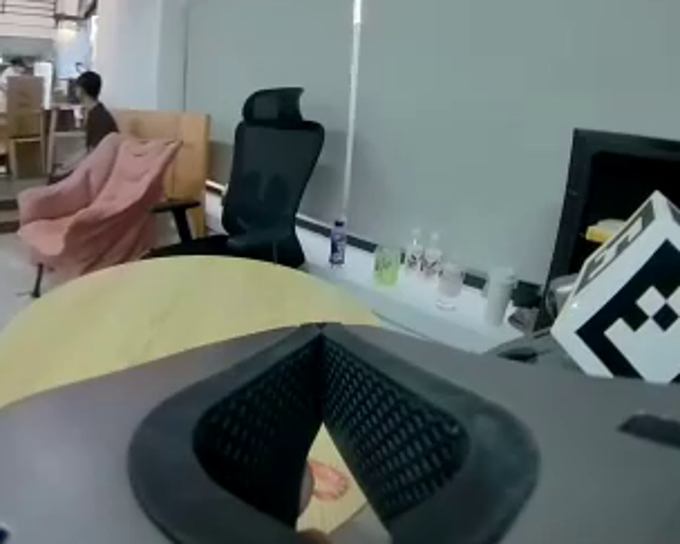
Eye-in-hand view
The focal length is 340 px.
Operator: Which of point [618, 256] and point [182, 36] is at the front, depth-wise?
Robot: Point [618, 256]
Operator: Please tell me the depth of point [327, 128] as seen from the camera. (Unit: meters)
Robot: 1.524 metres
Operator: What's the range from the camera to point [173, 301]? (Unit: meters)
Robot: 0.567 metres
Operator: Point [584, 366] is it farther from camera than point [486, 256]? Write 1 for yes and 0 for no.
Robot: 0
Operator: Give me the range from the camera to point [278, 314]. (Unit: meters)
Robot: 0.590 metres
